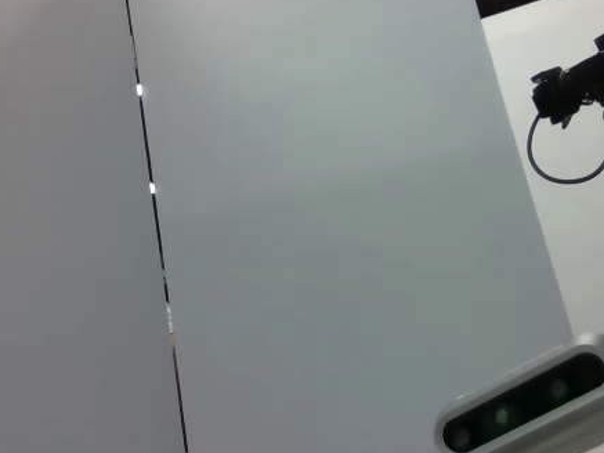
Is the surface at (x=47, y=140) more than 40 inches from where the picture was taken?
No
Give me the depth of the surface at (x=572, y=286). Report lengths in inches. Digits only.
109.3
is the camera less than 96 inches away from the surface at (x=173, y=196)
Yes
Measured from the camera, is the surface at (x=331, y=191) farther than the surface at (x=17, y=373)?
Yes
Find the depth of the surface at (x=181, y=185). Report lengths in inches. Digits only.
39.6
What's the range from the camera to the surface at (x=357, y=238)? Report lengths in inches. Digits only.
35.5
